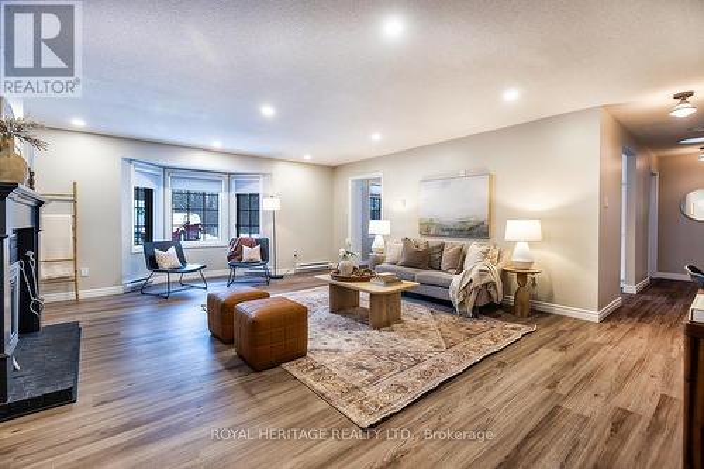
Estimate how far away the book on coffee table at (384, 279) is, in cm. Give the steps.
Edges: (371, 279), (400, 279)
Physical span ≈ 33.1 cm
Span in pixels = 400 - 371 = 29 px
Focal length ≈ 320 px
Distance = focal length * physical span / span in pixels = 320 * 33.1 / 29 = 365.2 cm
